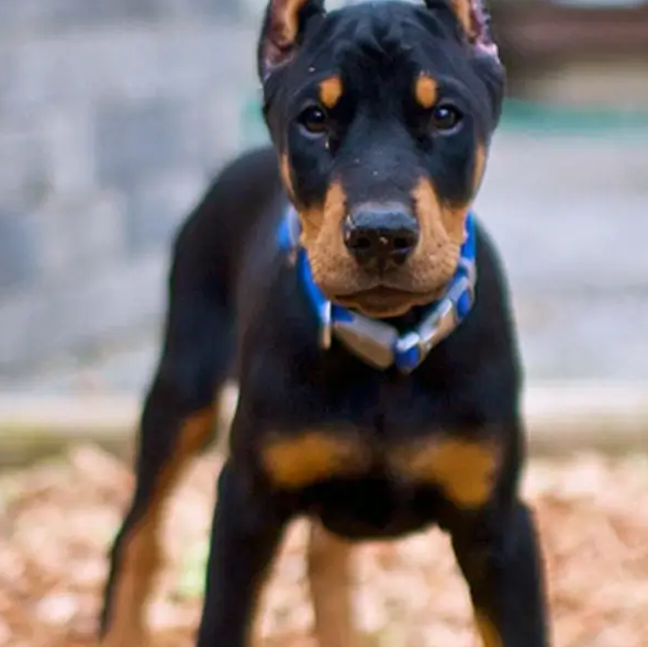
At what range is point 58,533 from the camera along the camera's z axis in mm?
4364

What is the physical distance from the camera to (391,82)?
243 cm

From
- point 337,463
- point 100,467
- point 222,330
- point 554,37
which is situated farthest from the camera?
point 554,37

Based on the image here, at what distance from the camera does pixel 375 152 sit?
238 centimetres

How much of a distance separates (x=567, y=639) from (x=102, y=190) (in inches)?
138

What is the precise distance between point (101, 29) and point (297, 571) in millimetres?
3030

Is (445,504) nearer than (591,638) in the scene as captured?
Yes

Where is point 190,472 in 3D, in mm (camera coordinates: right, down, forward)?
(-416, 465, 4880)

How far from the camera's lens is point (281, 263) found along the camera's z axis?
2.75 meters

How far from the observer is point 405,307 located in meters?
2.40

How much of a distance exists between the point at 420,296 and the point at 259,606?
667 millimetres

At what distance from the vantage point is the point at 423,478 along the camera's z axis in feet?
8.35

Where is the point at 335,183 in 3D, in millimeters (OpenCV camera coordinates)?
(17, -211, 2368)

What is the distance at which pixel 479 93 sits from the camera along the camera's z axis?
2531 millimetres

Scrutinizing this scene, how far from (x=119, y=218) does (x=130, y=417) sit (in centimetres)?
184

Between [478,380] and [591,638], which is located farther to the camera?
[591,638]

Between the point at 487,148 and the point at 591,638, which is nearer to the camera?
the point at 487,148

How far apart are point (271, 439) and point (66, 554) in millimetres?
1826

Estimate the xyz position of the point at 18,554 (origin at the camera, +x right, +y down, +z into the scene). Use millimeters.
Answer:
(-816, 616, 4170)

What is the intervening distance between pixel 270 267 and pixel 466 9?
1.87 ft

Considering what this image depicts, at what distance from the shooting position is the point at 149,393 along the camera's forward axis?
325 cm

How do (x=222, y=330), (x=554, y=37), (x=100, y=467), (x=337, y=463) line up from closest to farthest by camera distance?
(x=337, y=463) → (x=222, y=330) → (x=100, y=467) → (x=554, y=37)

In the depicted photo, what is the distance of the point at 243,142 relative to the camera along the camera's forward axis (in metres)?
8.23
